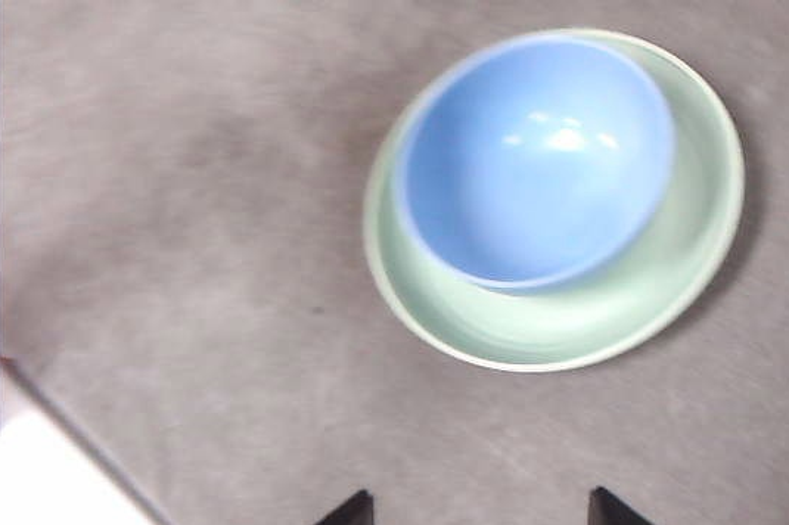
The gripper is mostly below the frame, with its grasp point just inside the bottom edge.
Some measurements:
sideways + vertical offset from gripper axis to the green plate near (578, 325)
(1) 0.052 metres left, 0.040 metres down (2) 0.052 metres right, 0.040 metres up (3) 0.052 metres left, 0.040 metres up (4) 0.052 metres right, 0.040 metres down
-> (4)
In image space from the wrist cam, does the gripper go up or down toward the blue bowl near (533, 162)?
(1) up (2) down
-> (1)
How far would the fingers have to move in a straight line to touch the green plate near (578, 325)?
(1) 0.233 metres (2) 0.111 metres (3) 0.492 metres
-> (1)
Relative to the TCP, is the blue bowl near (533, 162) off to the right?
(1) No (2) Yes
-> (2)
